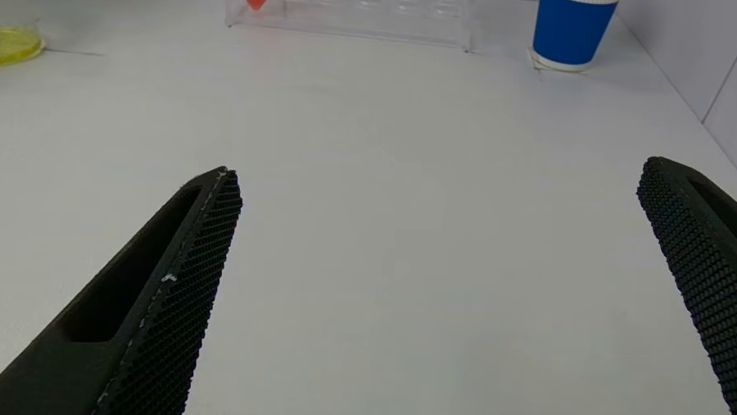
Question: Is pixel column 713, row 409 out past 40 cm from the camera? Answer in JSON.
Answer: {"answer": false}

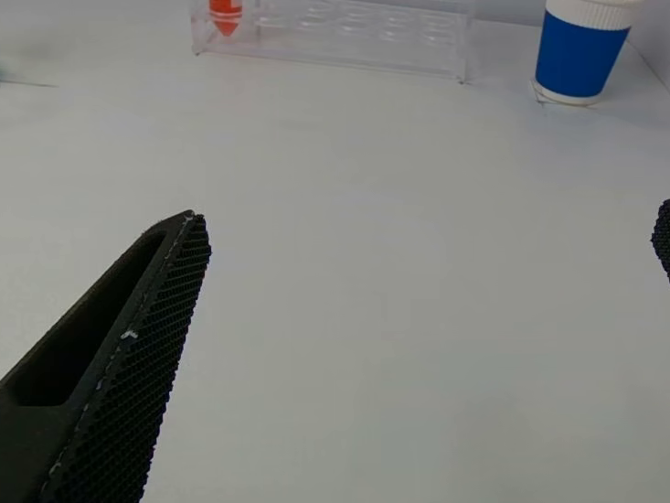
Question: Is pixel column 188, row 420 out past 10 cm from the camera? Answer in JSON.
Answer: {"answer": true}

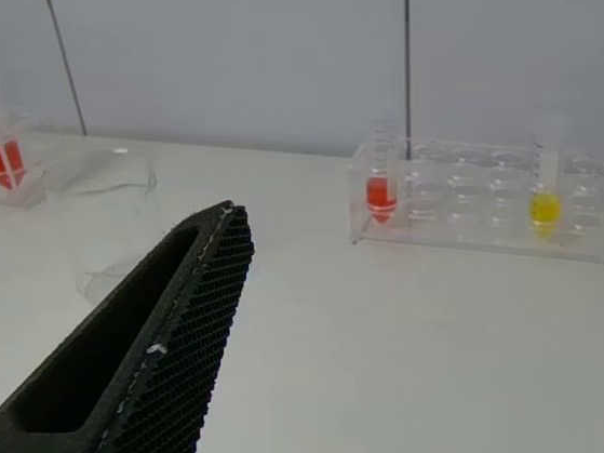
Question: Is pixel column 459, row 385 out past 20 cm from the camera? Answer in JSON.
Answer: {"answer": true}

